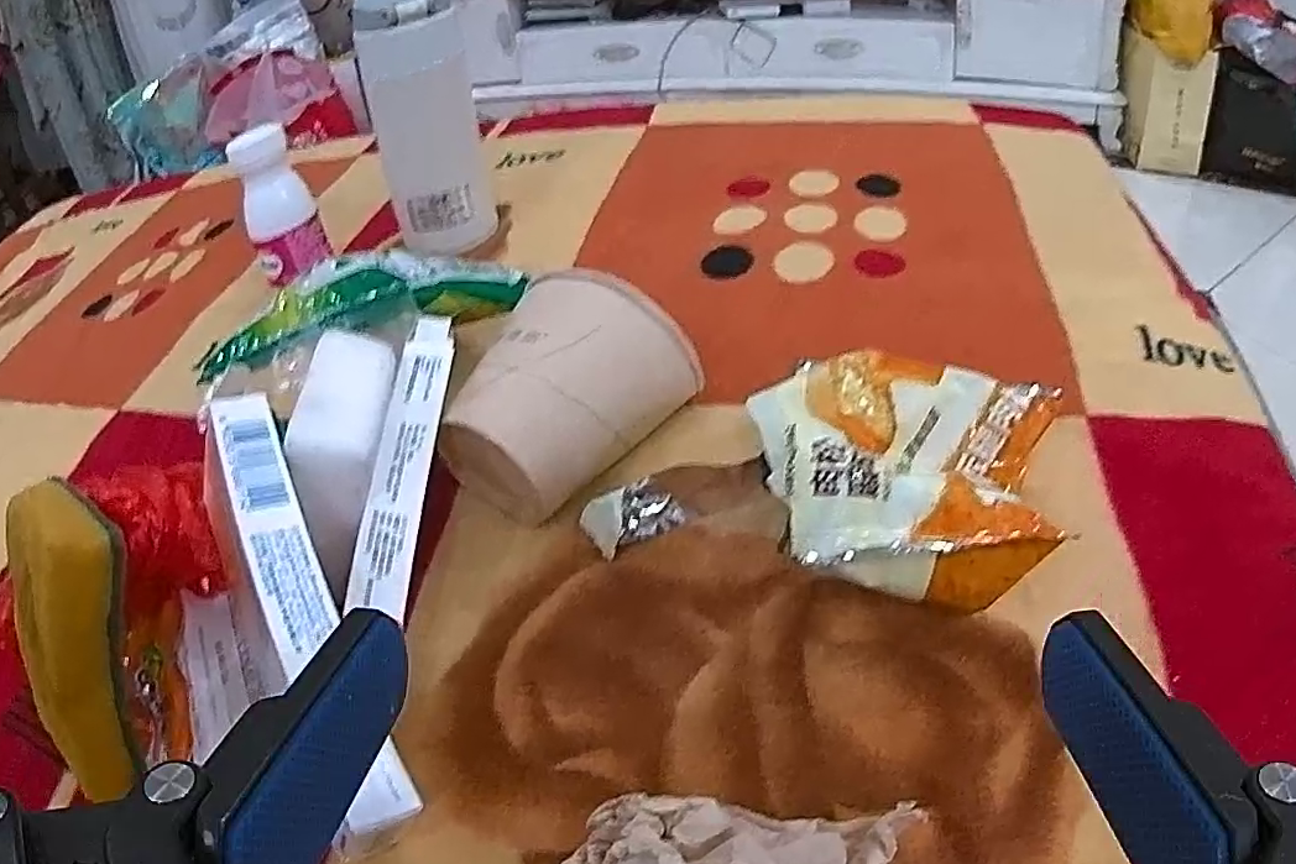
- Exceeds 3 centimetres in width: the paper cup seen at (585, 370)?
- Yes
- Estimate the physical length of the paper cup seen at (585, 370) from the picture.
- Around 10.2 centimetres
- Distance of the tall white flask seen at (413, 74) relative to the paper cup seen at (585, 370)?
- Around 23.5 centimetres
